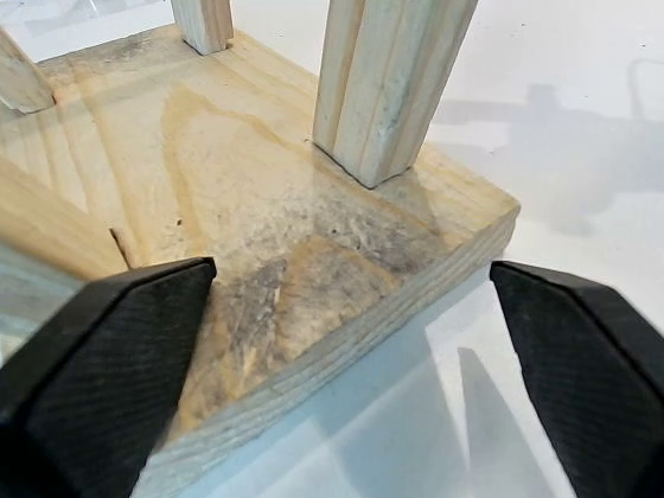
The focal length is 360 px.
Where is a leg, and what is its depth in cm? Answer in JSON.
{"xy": [395, 53], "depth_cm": 9.7}
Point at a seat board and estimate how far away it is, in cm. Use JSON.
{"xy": [260, 232], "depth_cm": 11.1}
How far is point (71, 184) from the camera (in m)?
0.131
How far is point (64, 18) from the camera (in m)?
0.345
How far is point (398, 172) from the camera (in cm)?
12.6
